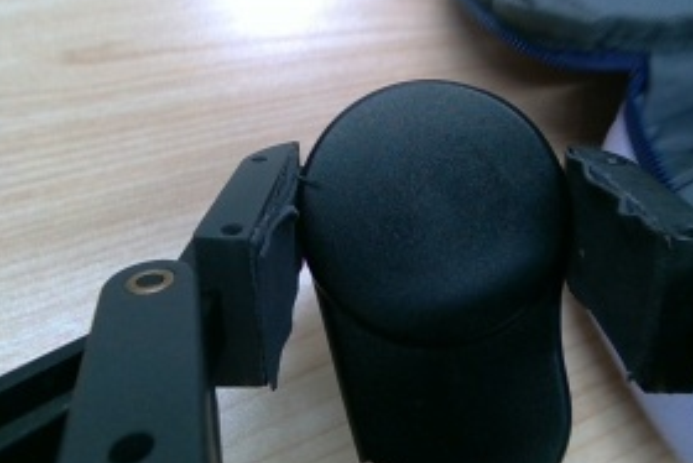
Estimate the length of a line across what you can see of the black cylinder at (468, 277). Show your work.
Actual span ≈ 3.9 cm
Edge pixels: (314, 281), (562, 275)
Span in pixels = √((562 − 314)² + (281 − 275)²) = 248 px
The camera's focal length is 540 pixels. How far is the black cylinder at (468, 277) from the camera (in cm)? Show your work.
Distance from the camera = focal length × actual span ÷ span in pixels = 540 × 3.9 ÷ 248 = 8.5 cm
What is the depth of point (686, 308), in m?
0.070
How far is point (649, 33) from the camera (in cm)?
15.6
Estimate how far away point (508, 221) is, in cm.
8.4
